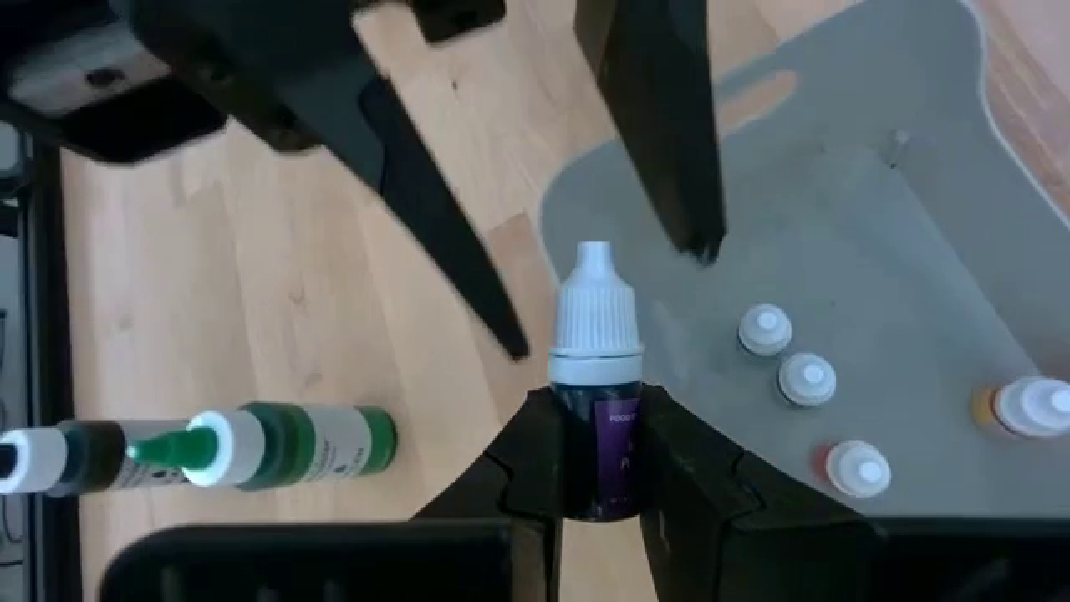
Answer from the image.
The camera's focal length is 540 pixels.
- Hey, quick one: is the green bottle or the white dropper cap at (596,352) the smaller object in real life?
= white dropper cap
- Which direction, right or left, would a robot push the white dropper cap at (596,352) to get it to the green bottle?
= left
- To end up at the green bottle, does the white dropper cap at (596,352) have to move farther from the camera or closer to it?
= farther
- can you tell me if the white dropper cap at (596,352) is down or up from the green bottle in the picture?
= up
